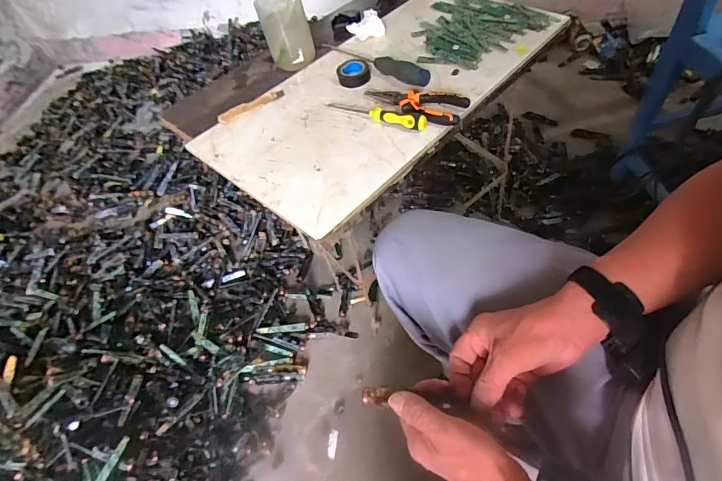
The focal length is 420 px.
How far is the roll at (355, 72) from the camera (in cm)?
70.2
